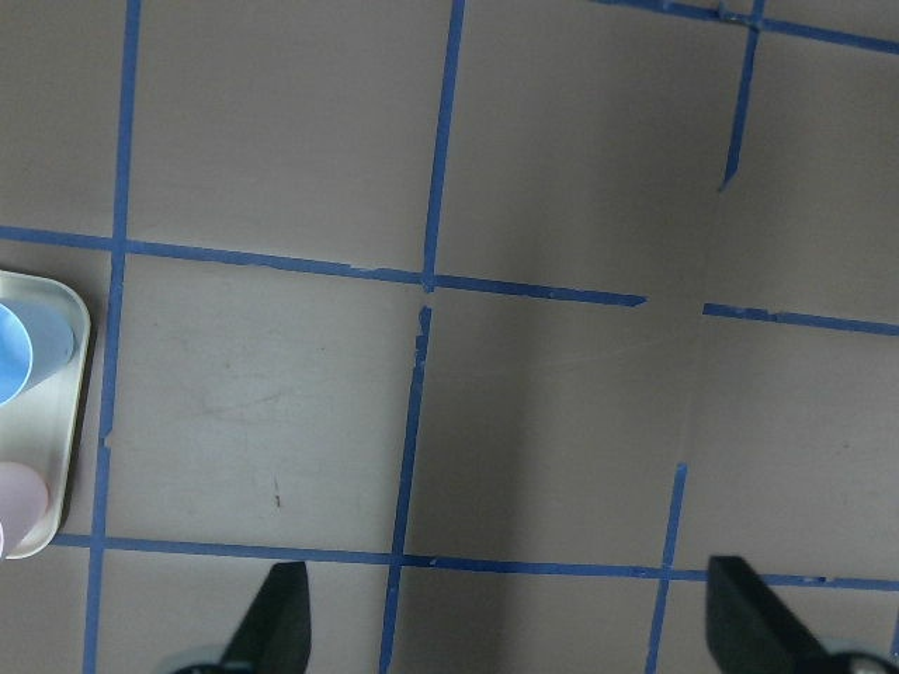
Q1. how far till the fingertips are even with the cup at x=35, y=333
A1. I'd say 27 cm.

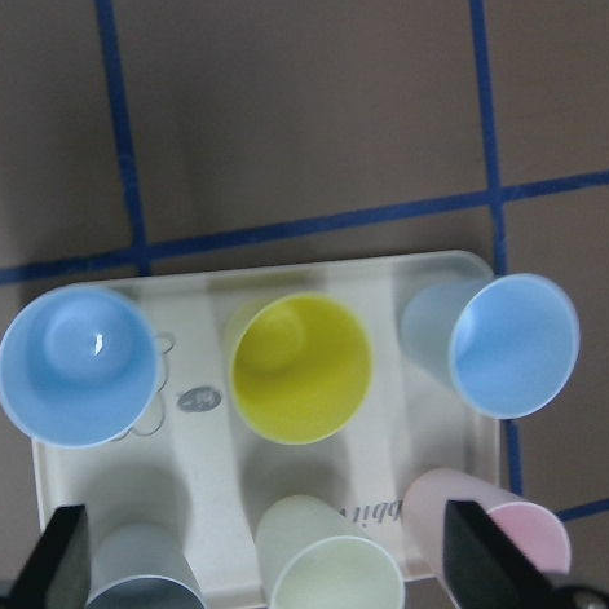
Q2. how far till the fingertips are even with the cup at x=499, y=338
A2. I'd say 21 cm.

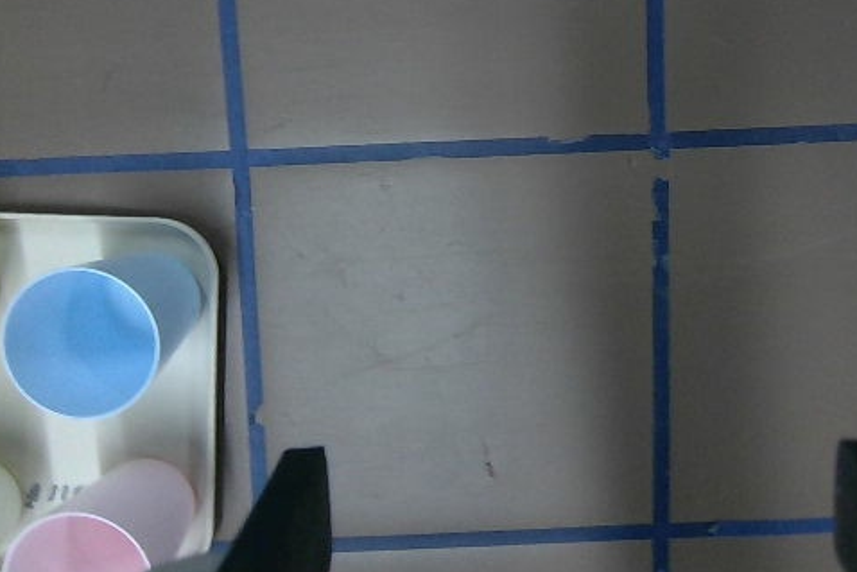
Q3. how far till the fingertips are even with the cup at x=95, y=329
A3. I'd say 29 cm.

